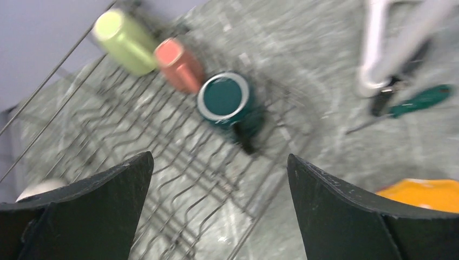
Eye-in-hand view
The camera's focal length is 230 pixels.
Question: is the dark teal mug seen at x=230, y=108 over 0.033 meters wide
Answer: yes

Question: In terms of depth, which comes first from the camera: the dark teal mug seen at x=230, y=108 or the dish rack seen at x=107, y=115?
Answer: the dark teal mug

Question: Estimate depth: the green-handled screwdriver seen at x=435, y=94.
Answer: roughly 33.6 centimeters

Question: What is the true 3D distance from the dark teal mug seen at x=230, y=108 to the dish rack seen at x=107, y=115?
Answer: roughly 29.5 centimeters

